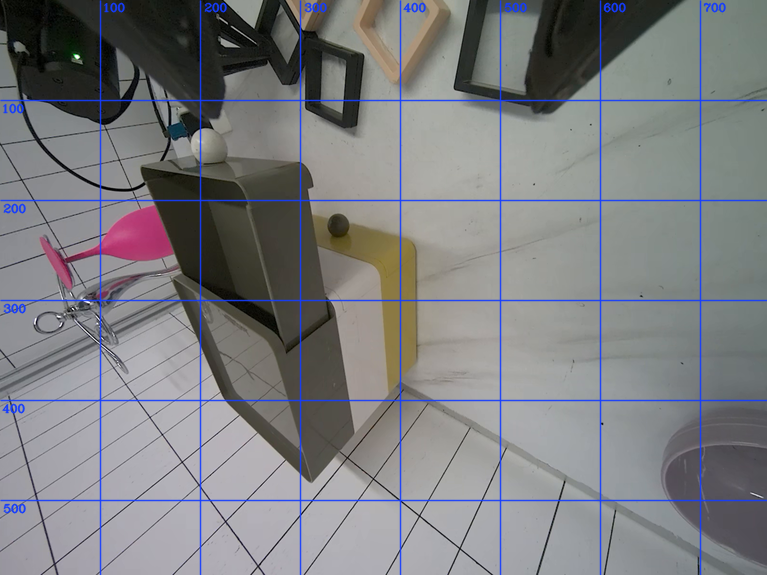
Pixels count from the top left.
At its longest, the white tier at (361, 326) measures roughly 0.191 m.
